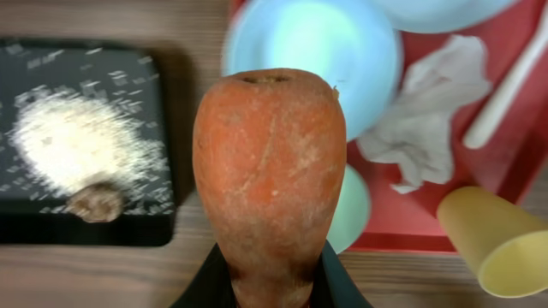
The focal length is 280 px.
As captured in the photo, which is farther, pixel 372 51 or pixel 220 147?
pixel 372 51

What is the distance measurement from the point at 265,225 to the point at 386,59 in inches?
6.96

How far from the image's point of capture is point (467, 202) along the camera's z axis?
265 mm

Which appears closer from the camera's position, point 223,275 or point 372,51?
point 223,275

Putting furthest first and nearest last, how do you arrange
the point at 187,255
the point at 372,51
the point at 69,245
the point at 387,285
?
1. the point at 387,285
2. the point at 187,255
3. the point at 69,245
4. the point at 372,51

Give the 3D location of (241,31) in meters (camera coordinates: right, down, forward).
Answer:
(-0.024, -0.088, 0.198)

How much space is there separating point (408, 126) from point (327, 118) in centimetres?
21.3

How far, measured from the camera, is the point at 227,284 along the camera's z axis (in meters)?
0.082

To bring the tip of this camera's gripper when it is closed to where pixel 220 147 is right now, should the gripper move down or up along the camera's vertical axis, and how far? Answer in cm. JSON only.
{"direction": "up", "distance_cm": 3.5}

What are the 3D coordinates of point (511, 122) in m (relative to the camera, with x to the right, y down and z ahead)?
(0.224, -0.031, 0.260)

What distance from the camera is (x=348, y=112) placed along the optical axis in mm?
235

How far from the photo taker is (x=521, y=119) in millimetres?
258

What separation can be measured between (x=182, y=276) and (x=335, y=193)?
33.0 cm

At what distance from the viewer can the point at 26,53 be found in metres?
0.226

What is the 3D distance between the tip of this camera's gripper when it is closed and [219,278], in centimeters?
2.7

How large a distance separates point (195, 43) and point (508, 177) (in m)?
0.332

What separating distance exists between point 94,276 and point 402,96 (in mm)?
401

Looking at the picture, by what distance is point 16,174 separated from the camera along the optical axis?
0.270m

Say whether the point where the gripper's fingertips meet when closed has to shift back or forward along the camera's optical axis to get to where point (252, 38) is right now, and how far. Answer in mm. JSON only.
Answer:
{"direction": "forward", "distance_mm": 113}

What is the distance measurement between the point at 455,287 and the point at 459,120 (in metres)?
0.236

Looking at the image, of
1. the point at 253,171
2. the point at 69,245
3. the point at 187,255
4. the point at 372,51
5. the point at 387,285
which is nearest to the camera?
the point at 253,171

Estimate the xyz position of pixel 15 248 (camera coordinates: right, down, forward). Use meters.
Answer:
(-0.298, 0.108, 0.317)

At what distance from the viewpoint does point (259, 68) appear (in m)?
0.230

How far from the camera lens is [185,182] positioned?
28.2 cm

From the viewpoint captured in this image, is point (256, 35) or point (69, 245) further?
point (69, 245)

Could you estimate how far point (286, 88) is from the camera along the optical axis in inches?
2.43

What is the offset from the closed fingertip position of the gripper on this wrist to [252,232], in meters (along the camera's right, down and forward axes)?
(-0.004, -0.015, -0.029)
